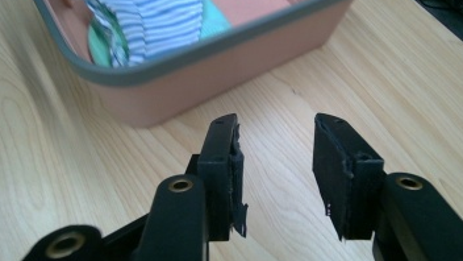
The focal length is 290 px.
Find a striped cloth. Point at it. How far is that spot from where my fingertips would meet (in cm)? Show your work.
Where the fingertips would meet: at (274, 133), depth ≈ 11.2 cm
Striped cloth: at (146, 11), depth ≈ 27.0 cm
Ahead = object depth − fingertip depth = 27.0 − 11.2 = 15.8 cm
Right of the fingertips ≈ -10.9 cm
Down from the fingertips ≈ -10.7 cm
Total distance = √(ahead² + right² + down²) = √(15.8² + (-10.9)² + (-10.7)²) = 22.0 cm
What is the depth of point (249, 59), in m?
0.24
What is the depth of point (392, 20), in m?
0.36
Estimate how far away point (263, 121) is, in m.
0.26
